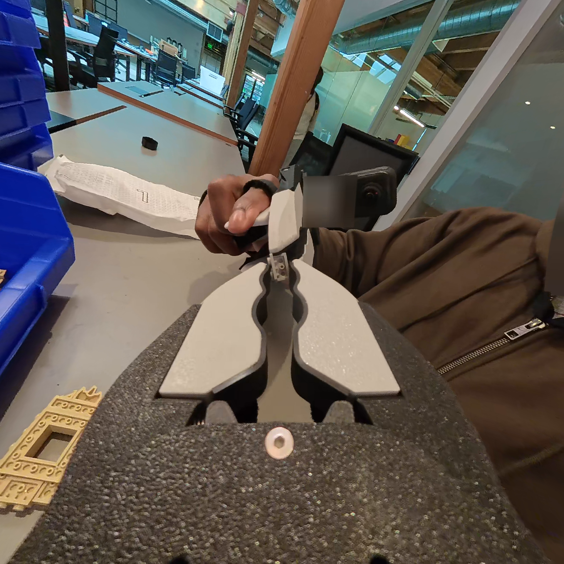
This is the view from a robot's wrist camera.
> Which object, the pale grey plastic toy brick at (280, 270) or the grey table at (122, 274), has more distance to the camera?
The grey table
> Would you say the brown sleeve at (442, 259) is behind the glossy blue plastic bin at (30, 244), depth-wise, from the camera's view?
Yes
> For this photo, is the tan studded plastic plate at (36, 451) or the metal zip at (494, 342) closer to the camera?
The tan studded plastic plate
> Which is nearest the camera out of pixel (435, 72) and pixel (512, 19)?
Pixel (512, 19)
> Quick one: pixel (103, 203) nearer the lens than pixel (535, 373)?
No
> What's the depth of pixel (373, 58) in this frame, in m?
3.63 m
